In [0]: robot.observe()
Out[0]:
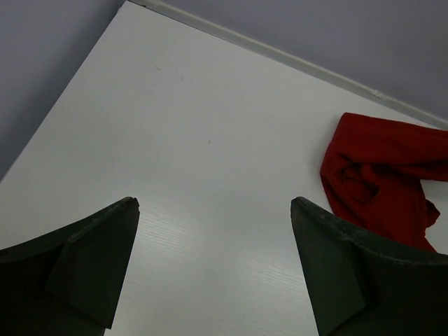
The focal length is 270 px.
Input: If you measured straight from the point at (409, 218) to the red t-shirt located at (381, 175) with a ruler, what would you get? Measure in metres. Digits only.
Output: 0.093
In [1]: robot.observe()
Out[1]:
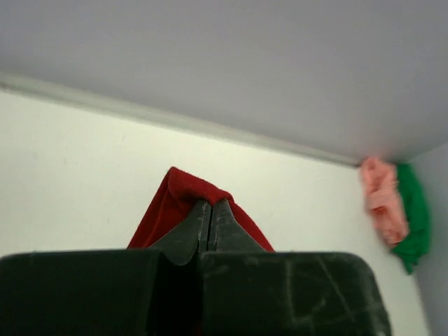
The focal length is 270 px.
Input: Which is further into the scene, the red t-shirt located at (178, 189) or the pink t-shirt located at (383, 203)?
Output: pink t-shirt
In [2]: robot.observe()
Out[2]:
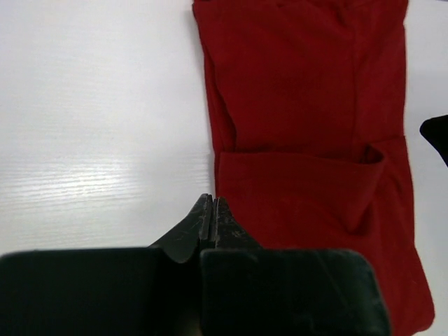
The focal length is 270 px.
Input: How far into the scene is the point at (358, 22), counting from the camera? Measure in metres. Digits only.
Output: 0.297
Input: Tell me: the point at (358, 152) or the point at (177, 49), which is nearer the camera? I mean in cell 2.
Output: point at (177, 49)
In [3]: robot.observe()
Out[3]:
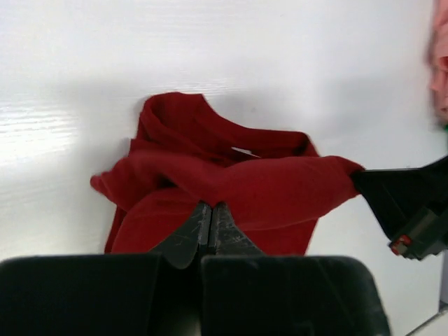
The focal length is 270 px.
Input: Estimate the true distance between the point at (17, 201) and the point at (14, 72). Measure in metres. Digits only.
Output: 0.104
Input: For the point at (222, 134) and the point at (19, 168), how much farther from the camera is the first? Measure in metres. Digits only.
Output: 0.065
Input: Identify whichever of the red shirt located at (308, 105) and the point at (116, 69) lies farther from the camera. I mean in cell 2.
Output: red shirt located at (308, 105)
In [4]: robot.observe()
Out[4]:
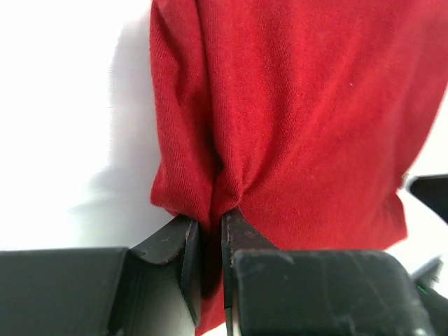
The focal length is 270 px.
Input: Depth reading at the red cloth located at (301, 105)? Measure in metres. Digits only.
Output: 0.157
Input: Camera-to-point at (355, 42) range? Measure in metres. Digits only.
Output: 0.174
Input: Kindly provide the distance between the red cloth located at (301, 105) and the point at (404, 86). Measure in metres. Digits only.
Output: 0.119
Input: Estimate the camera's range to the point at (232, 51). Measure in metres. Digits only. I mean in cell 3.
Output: 0.288
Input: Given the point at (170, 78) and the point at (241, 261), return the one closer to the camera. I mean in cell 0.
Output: point at (241, 261)
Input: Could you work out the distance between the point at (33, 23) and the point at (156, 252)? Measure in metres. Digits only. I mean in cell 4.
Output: 0.086
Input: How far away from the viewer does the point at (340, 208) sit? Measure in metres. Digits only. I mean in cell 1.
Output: 0.774
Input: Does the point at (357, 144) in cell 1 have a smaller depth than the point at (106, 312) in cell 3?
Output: No
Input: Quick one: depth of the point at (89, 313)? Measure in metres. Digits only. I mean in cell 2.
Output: 0.030
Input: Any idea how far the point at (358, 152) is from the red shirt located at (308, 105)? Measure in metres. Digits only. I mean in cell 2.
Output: 0.074
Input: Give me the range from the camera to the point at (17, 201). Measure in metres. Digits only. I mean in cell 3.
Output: 0.228
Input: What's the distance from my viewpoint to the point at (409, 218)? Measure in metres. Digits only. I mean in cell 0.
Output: 0.507
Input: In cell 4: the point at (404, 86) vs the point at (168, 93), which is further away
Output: point at (404, 86)
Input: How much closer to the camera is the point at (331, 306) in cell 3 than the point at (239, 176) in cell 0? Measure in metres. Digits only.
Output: 0.466
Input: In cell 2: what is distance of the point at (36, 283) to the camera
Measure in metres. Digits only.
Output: 0.032
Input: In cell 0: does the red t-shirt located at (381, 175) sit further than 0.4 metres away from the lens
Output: Yes
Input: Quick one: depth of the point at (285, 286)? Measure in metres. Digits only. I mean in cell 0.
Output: 0.447
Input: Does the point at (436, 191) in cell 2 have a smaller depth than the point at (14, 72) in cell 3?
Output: No
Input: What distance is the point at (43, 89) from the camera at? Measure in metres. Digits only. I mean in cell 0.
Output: 0.481
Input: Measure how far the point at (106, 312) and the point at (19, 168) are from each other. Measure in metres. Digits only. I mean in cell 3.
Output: 0.250
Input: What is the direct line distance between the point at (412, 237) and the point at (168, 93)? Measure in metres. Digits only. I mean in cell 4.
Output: 0.388
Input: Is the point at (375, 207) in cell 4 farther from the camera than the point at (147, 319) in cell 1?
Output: Yes
